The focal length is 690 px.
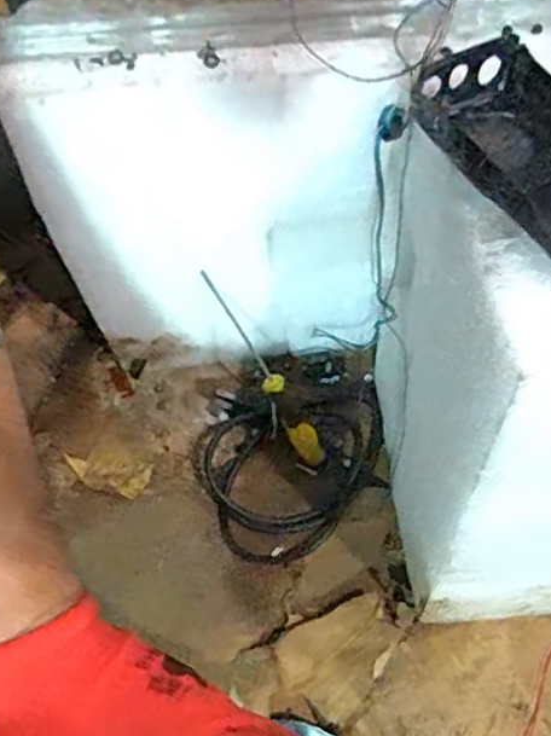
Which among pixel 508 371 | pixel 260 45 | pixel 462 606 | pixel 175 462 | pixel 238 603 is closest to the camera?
pixel 508 371

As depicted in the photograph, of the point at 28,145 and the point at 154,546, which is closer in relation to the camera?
the point at 28,145

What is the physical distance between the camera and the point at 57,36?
1.250 ft

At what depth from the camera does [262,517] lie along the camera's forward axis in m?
0.54

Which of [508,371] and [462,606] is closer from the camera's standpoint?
[508,371]

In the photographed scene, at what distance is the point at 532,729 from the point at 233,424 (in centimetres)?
32.7

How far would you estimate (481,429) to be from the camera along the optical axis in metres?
0.29

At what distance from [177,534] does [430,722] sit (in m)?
0.23

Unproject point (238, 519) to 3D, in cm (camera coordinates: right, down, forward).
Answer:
(-2.9, 12.2, 54.0)

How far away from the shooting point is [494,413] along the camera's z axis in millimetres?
278

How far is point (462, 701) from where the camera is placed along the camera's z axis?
46.0 cm

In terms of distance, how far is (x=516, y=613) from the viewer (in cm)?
46.9

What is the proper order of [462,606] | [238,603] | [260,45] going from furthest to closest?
[238,603] > [462,606] > [260,45]

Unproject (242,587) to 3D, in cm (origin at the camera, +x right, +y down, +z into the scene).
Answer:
(-2.5, 16.9, 50.9)

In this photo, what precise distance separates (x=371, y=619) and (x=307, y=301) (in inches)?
9.79

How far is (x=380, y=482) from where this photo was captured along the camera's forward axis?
551 millimetres

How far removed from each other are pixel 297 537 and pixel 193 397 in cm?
15.7

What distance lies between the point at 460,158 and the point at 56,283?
15.46 inches

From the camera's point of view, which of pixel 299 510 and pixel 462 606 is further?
pixel 299 510

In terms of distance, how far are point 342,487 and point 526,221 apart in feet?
1.01

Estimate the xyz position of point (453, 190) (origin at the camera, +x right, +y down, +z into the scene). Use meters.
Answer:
(0.081, -0.078, 0.322)

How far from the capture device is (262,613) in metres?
0.50

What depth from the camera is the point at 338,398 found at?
586mm
